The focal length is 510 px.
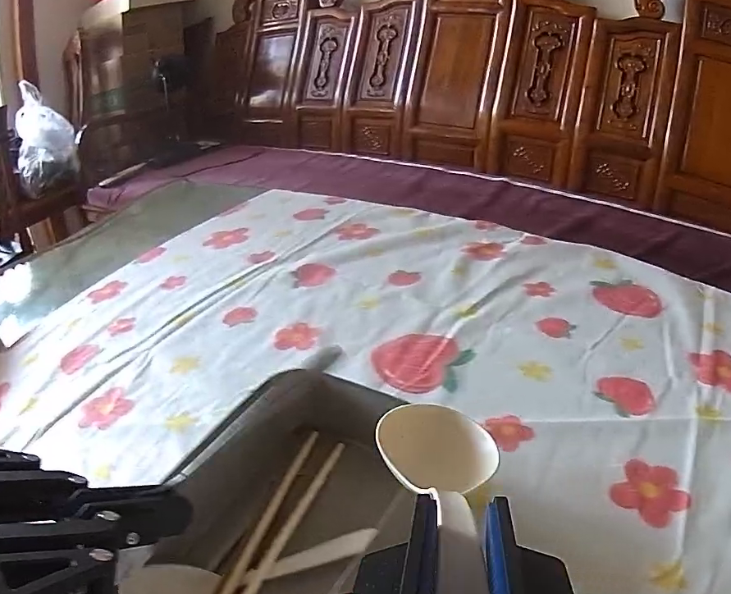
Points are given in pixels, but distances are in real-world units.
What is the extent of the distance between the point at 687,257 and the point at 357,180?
775 millimetres

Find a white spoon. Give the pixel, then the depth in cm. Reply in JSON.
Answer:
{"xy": [440, 451], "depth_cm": 21.0}

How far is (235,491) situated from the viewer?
0.986ft

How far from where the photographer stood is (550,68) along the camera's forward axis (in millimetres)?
1131

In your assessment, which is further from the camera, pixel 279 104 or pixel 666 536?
pixel 279 104

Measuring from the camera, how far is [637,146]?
1046mm

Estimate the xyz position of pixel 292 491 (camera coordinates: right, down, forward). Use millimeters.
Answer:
(-49, 120, 302)

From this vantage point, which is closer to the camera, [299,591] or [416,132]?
[299,591]

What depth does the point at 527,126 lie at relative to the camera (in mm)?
1198

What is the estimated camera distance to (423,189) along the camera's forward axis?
3.776 feet

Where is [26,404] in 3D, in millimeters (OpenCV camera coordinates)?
(-336, 83, 405)

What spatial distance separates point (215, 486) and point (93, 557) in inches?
6.39

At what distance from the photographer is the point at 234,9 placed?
1695mm

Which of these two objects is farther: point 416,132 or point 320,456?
point 416,132

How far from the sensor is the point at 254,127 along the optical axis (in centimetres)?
174.6

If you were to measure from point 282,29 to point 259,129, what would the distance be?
370mm

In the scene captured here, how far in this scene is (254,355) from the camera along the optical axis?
43.8 cm

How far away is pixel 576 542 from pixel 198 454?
226mm
